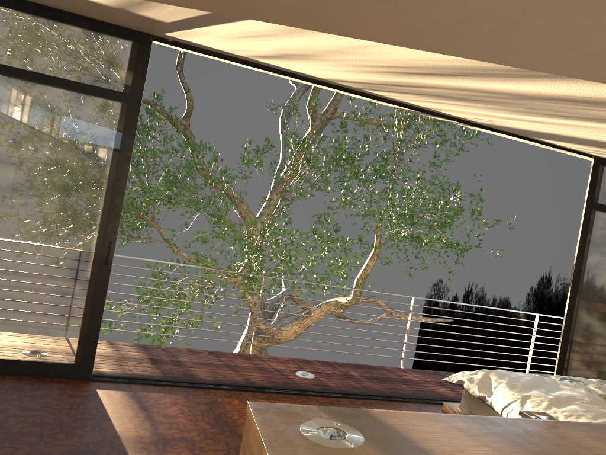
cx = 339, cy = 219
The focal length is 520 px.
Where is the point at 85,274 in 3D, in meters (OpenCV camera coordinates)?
(-1.78, 0.38, 3.67)

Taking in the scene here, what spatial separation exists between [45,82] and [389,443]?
347cm

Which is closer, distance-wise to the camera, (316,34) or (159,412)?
(316,34)

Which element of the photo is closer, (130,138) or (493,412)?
(493,412)

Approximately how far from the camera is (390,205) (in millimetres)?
8178

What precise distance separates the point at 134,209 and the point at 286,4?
7.55m

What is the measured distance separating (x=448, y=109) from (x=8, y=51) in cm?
309

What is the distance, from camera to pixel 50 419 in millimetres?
3024

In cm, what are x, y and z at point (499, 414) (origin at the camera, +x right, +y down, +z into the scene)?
(102, 125, 335)

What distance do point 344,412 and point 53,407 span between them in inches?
106

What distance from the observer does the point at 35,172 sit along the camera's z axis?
3536 mm

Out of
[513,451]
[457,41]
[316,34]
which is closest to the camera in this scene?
[513,451]

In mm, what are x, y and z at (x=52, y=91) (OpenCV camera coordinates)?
(-1941, -867, 3544)

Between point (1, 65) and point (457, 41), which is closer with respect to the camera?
point (457, 41)

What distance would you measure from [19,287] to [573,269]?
4.64 m

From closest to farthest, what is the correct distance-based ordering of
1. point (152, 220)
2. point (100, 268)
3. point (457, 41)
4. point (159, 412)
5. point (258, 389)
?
1. point (457, 41)
2. point (159, 412)
3. point (100, 268)
4. point (258, 389)
5. point (152, 220)

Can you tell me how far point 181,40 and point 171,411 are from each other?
8.26 ft

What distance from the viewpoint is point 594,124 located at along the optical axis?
299 cm

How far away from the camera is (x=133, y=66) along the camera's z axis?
3.69 m

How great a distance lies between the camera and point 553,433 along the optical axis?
1.39 m

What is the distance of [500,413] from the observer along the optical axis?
3282mm

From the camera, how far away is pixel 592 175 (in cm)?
500

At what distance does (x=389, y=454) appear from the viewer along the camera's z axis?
1072mm
